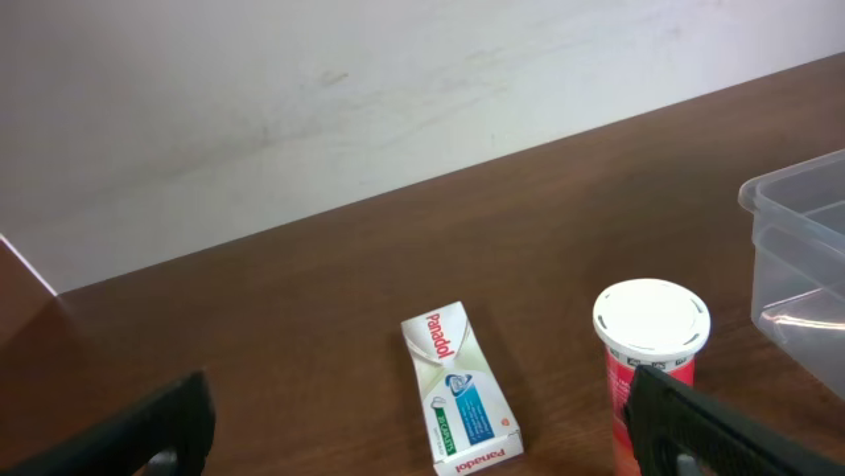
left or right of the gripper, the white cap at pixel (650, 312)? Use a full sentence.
With respect to the fingers, the white cap at pixel (650, 312) is located on the right.
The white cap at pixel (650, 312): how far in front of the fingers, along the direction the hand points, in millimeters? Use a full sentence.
In the pointing direction, the distance still to close between the jaws and the white cap at pixel (650, 312) is 49 millimeters.
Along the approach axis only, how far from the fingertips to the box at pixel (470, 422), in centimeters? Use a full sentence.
The along-axis distance from the fingertips to the box at pixel (470, 422) works out to 10.6 centimeters.
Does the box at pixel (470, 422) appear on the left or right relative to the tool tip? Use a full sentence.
In the photo, the box at pixel (470, 422) is found to the right of the gripper.
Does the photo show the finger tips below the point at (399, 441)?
No.
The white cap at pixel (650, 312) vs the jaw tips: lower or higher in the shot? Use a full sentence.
In the shot, the white cap at pixel (650, 312) appears higher than the jaw tips.
